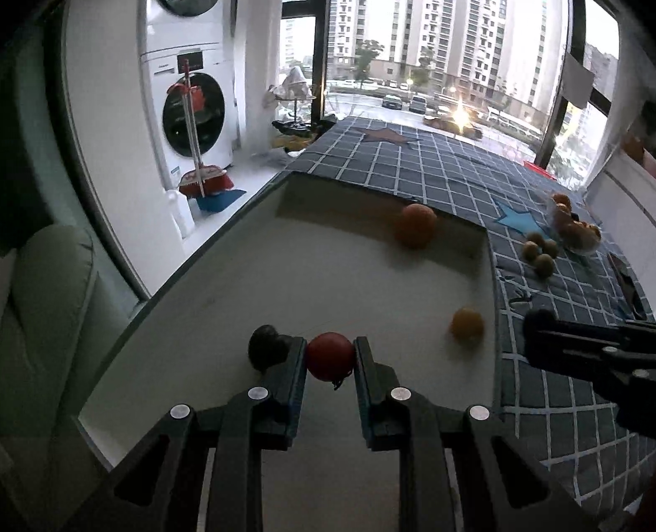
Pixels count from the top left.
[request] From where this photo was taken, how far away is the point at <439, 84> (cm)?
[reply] The point at <439, 84> sits about 161.5 centimeters away.
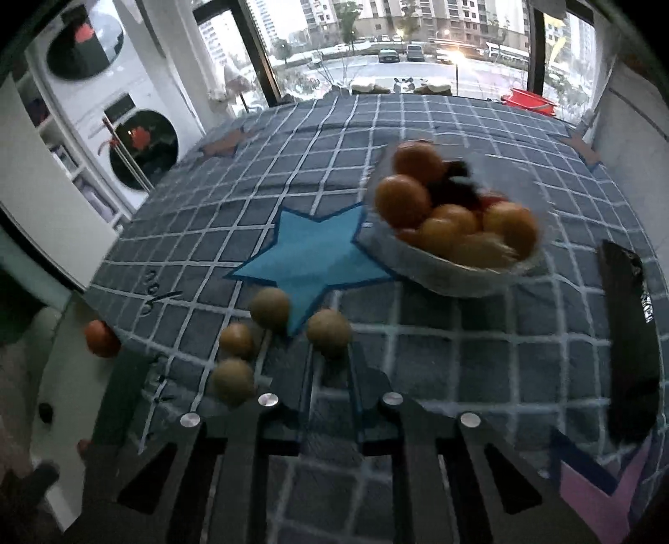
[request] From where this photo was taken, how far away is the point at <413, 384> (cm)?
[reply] The point at <413, 384> sits about 12.9 centimeters away.
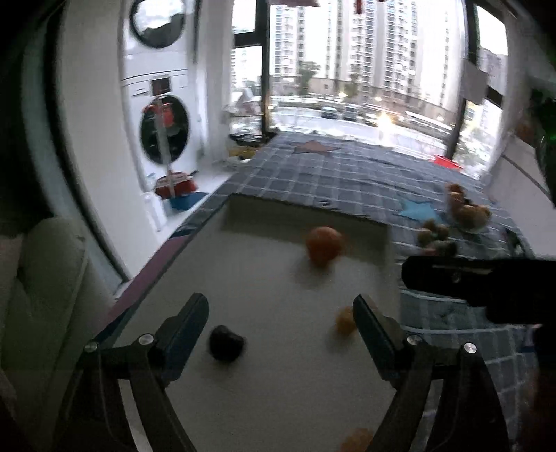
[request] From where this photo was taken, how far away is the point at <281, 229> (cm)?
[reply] The point at <281, 229> sits about 27.1 centimeters away.
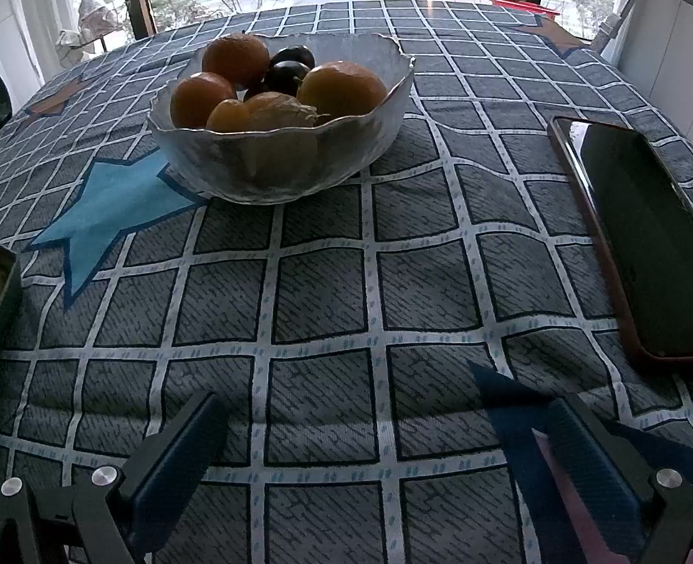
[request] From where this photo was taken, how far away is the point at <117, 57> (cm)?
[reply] The point at <117, 57> sits about 39.5 centimeters away.
